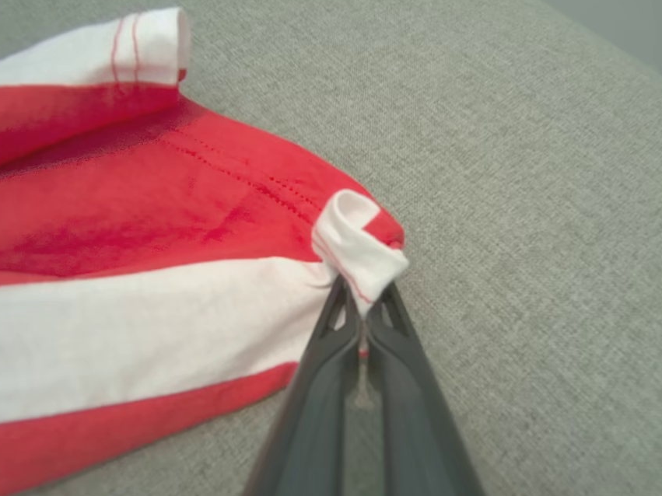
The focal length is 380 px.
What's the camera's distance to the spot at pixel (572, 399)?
9.5 cm
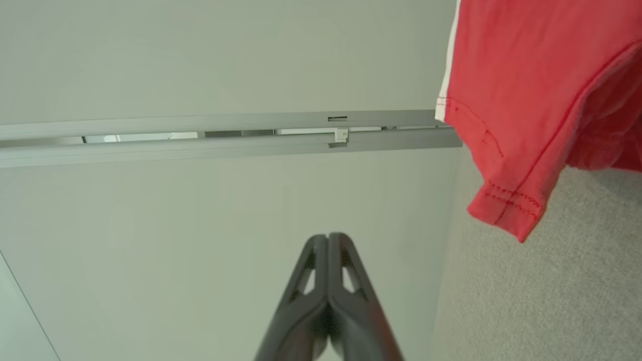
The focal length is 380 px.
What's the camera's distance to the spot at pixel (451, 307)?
34.8 cm
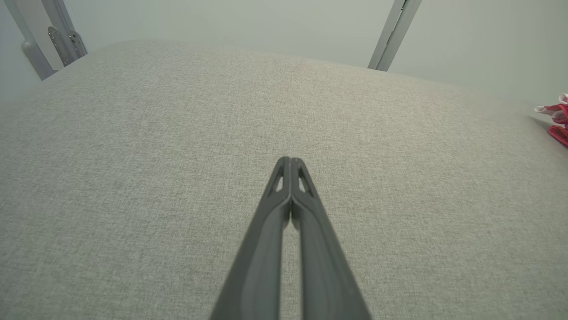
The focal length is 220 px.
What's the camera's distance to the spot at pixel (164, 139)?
20.0 cm
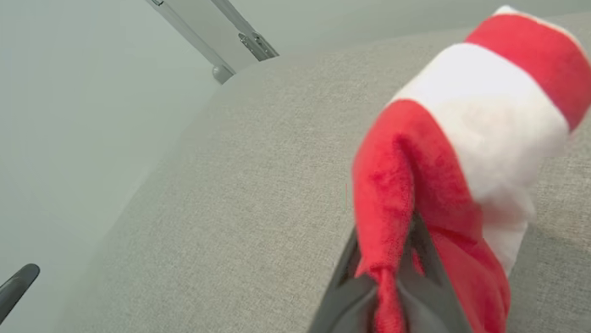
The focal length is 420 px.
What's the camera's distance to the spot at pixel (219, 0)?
101.4 cm
